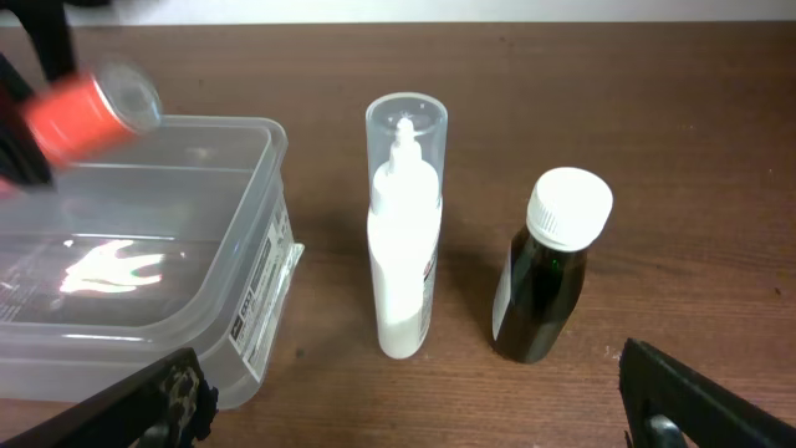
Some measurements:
- Please tell me the depth of the dark green bottle as seen from the camera. Answer in inches.
- Roughly 6 in.
- Quick one: is the dark green bottle under 2.4 in wide?
- yep
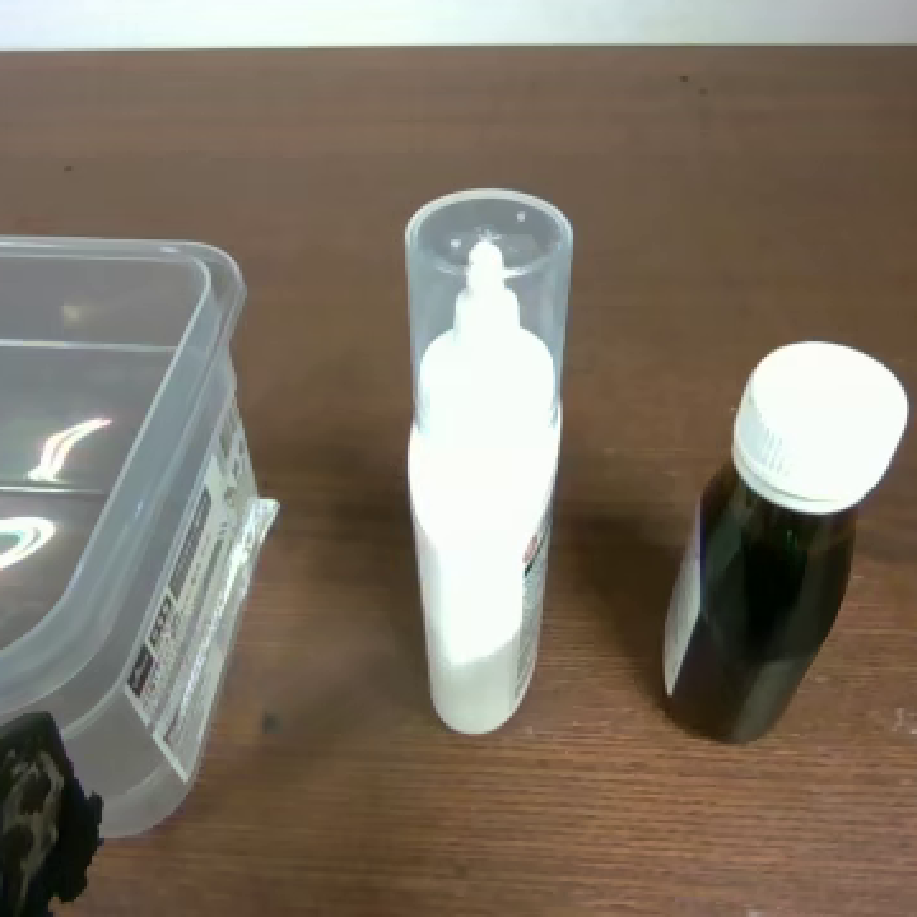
- Please tell me the depth of the dark green bottle as seen from the camera. Answer in inches.
- Roughly 6 in.
